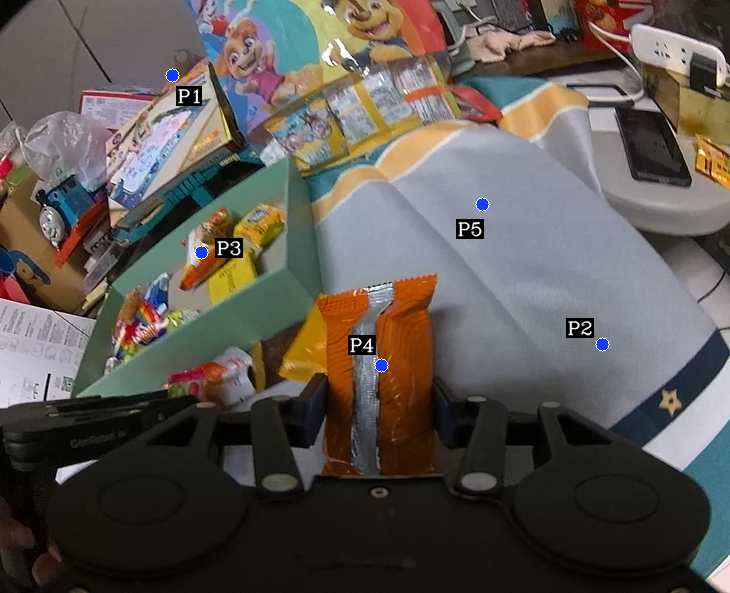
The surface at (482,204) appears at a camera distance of 27.9 centimeters.
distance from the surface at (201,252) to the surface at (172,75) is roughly 72.2 centimeters
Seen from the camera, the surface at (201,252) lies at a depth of 36.3 centimeters.
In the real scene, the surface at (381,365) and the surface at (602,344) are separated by 13.8 centimeters, point to point.
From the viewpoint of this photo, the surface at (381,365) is 12.7 centimeters away.
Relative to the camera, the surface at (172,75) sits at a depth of 64.1 centimeters.
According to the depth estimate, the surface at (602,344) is 16.8 centimeters from the camera.
